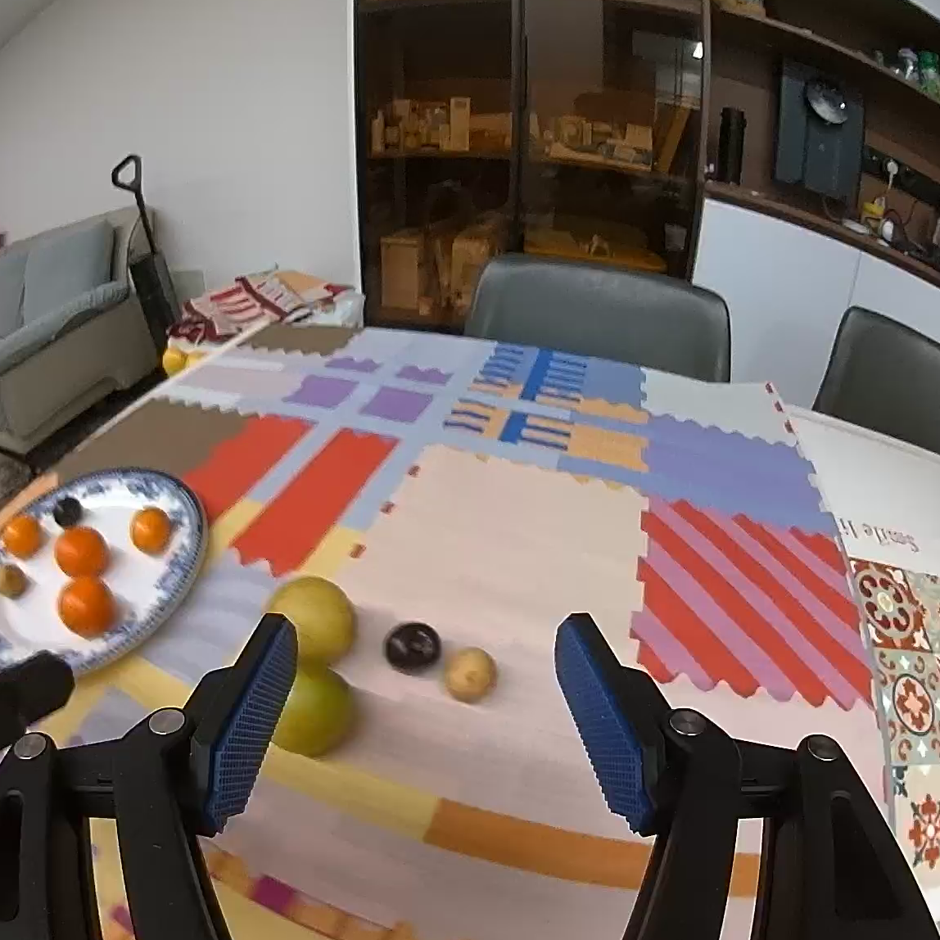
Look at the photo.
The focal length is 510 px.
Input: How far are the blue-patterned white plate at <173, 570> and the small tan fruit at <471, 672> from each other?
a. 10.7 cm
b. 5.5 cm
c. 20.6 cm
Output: c. 20.6 cm
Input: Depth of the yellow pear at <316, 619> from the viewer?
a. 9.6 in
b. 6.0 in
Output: a. 9.6 in
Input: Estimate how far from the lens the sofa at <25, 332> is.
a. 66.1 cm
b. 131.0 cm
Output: b. 131.0 cm
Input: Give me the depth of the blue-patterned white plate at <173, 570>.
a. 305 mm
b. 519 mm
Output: a. 305 mm
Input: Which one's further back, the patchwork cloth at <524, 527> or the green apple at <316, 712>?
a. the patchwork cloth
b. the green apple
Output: a. the patchwork cloth
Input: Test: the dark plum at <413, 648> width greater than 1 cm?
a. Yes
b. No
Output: a. Yes
